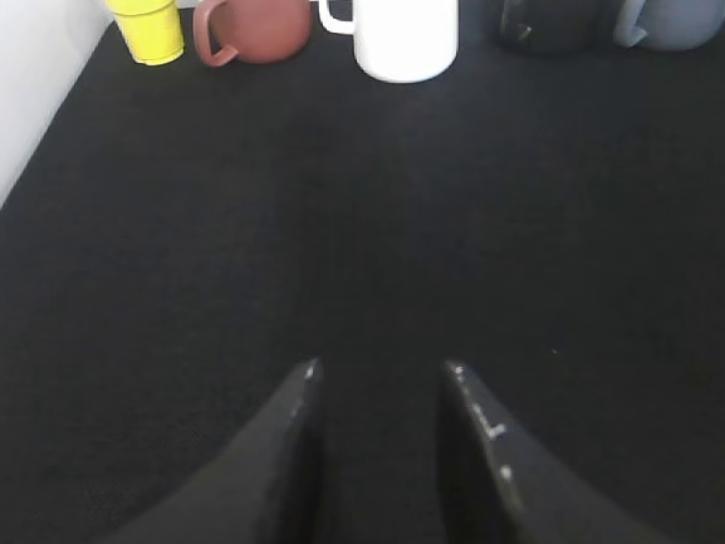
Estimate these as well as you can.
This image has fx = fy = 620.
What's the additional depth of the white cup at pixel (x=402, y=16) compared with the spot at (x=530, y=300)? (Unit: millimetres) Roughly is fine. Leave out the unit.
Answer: 127
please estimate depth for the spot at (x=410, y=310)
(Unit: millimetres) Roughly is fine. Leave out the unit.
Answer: 350
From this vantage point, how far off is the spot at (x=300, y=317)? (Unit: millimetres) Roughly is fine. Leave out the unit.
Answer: 352
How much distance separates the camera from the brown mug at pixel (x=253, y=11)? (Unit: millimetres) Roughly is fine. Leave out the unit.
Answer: 511
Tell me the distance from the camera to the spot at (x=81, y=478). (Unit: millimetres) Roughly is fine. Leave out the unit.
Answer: 300
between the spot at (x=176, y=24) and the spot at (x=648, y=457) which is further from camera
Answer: spot at (x=176, y=24)
